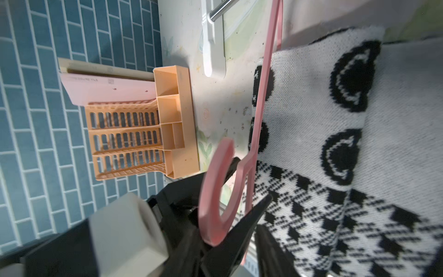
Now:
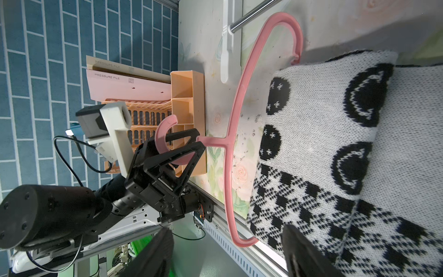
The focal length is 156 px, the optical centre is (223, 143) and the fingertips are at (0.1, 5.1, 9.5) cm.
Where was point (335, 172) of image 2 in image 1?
[325, 163]
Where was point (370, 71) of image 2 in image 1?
[356, 51]
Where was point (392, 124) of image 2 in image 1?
[381, 107]
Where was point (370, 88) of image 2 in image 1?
[356, 69]
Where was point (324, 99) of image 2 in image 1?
[309, 85]
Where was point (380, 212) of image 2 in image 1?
[372, 201]
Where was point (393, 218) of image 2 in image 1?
[386, 206]
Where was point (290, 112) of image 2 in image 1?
[276, 103]
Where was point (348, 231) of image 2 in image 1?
[342, 222]
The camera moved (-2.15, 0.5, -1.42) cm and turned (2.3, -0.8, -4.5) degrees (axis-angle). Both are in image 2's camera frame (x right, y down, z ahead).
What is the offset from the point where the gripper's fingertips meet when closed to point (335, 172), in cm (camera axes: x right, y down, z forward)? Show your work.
In image 1: (325, 163)
Lens distortion: small
With the camera's turn undone = (325, 163) rotated by (-2.3, 0.8, 4.5) degrees = (327, 178)
Shift in x = 327 - 335 = -8 px, too small to triangulate
Depth ≈ 19.7 cm
Right of the camera ≈ 14.2 cm
Down from the camera ≈ 3.5 cm
Offset = (right, down, depth) - fingertips = (14.2, 3.5, 19.7) - (0.1, 5.1, 9.5) = (14.1, -1.6, 10.2) cm
Between the fingers? no
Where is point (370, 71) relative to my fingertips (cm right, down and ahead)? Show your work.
In image 1: (356, 51)
Lens distortion: small
With the camera's turn undone = (356, 51) rotated by (-2.3, 0.8, 4.5) degrees = (363, 69)
Shift in x = 363 - 370 = -7 px, too small to triangulate
Depth ≈ 16.6 cm
Right of the camera ≈ 15.7 cm
Down from the camera ≈ -7.2 cm
Offset = (right, down, depth) - fingertips = (15.7, -7.2, 16.6) - (0.1, 5.1, 9.5) = (15.6, -12.3, 7.1) cm
Between the fingers? no
